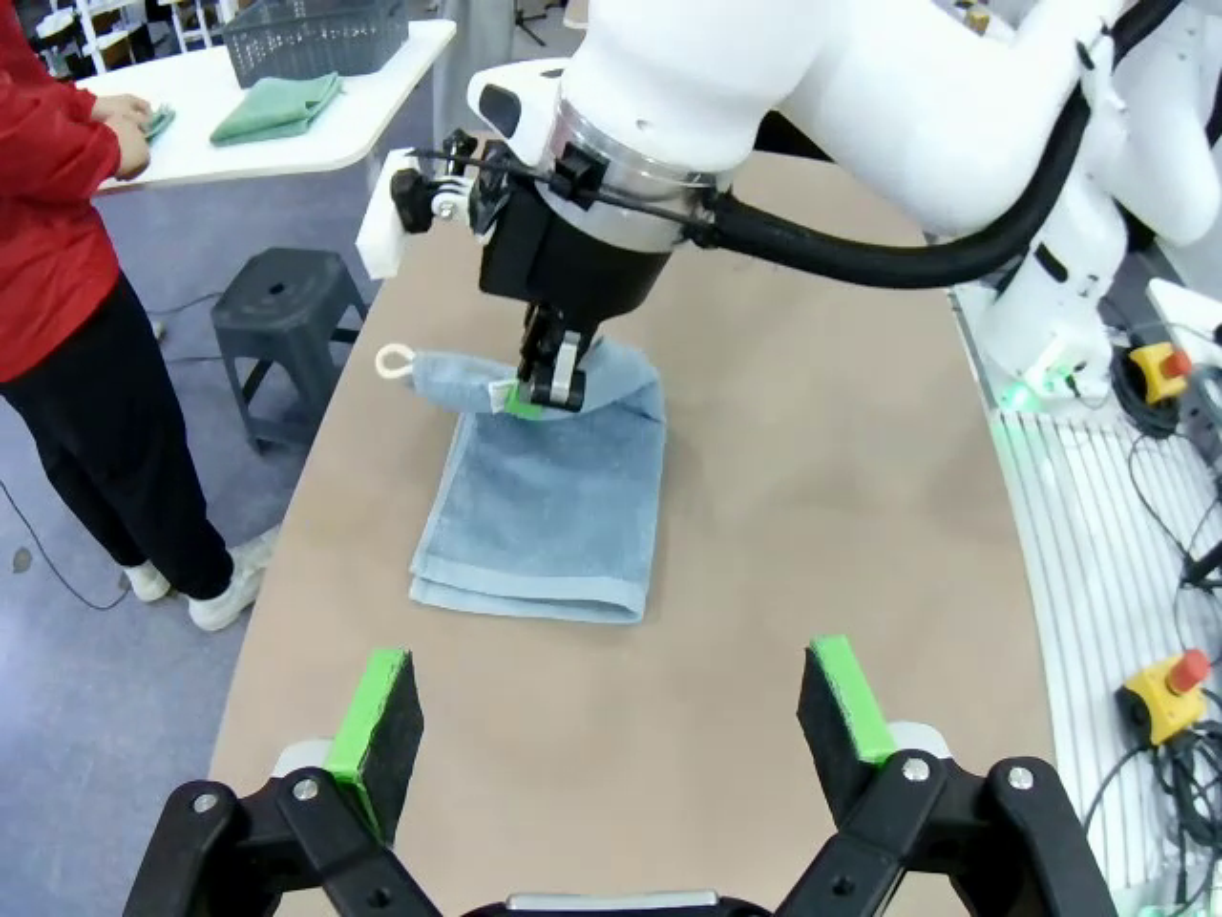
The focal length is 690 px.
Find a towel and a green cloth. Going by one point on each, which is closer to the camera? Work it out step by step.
Towel: at (541, 526), depth ≈ 50.8 cm
Green cloth: at (277, 109), depth ≈ 82.4 cm
Compare the depths: 50.8 < 82.4
Closer: towel
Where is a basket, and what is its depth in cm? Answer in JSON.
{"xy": [294, 39], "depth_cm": 91.2}
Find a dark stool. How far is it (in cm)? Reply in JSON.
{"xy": [281, 306], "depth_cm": 129.5}
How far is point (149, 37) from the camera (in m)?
2.929
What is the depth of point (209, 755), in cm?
118.2
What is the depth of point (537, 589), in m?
0.476
